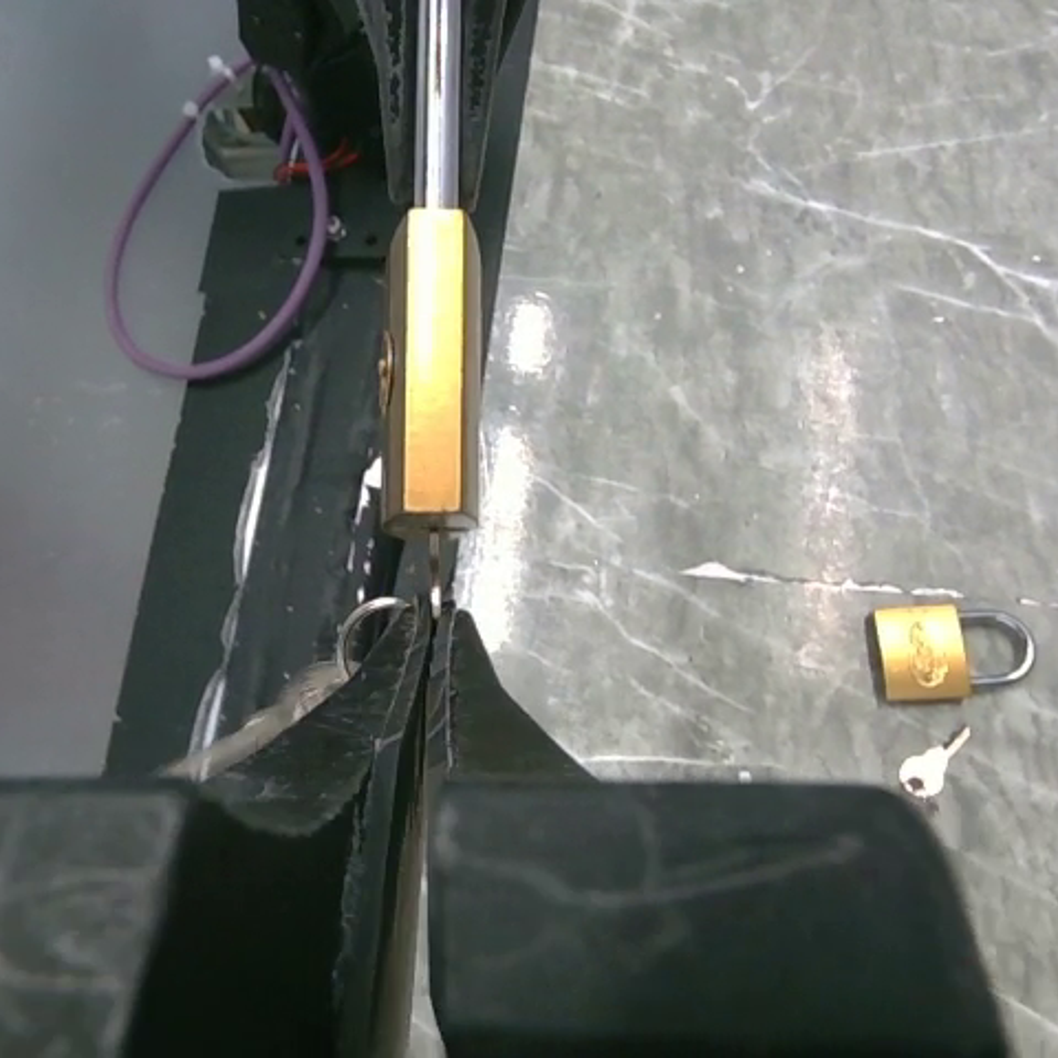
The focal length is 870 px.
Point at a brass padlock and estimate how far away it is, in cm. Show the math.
Position in the image: (918, 640)
Edge pixels: (873, 655), (1033, 648)
Span in pixels = sqrt((1033 - 873)**2 + (655 - 648)**2) = 160 px
Actual span ~ 6.3 cm
Distance from the camera = focal length * actual span / span in pixels = 870 * 6.3 / 160 = 34.3 cm
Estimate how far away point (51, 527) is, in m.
0.454
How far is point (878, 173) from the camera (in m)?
0.408
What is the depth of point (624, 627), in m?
0.377
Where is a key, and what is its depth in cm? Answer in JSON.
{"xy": [922, 772], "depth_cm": 33.5}
